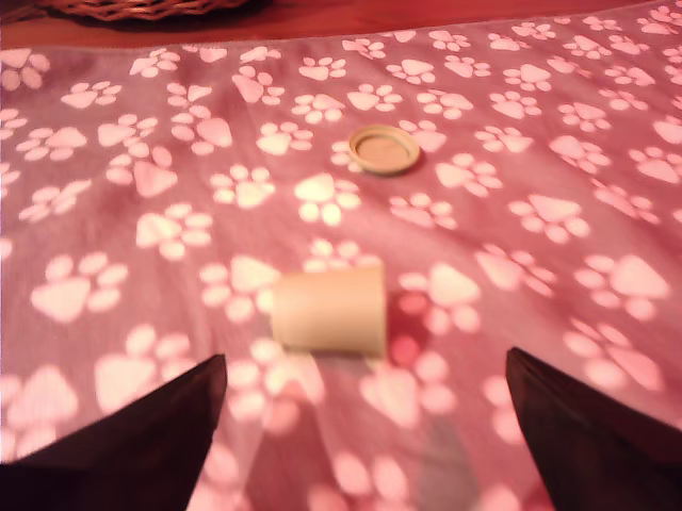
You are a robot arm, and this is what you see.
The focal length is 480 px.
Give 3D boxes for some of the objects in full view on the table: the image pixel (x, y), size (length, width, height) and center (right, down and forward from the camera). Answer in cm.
beige cup: [344, 310]; [3.7, 2.0, 3.1]; [-0.4, 2.1, 16.1] cm

